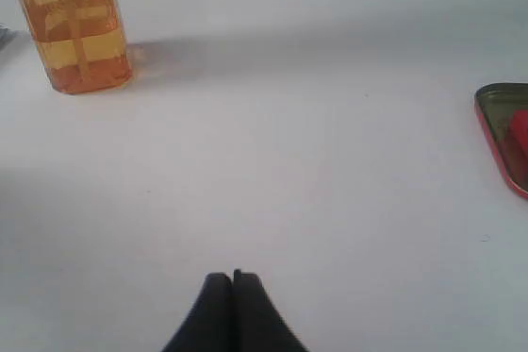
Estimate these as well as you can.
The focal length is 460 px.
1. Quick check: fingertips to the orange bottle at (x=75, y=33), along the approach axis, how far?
It's 30.6 centimetres.
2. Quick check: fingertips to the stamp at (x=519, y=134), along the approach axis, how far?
It's 23.0 centimetres.
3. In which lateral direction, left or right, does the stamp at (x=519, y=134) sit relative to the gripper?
Looks like right.
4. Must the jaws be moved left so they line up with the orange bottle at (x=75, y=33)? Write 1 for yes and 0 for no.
1
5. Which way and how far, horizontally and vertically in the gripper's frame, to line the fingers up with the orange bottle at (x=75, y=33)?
It's 12.5 centimetres to the left and 5.2 centimetres up in the gripper's frame.
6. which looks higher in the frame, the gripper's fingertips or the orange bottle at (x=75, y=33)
In the frame, the orange bottle at (x=75, y=33) appears higher than the gripper's fingertips.
